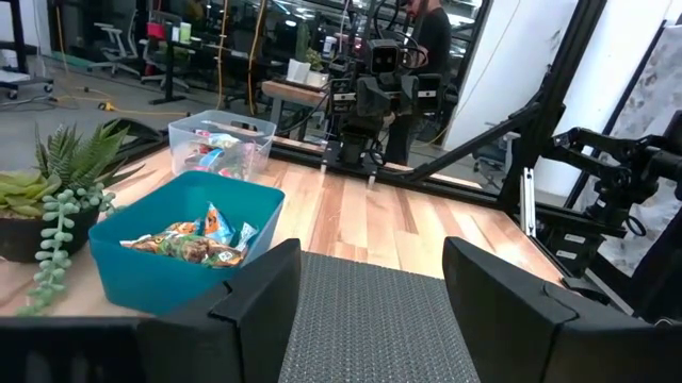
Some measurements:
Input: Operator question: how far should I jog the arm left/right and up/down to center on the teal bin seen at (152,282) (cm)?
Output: left by 16.5 / down by 10.6
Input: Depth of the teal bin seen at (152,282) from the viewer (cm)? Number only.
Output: 27.7
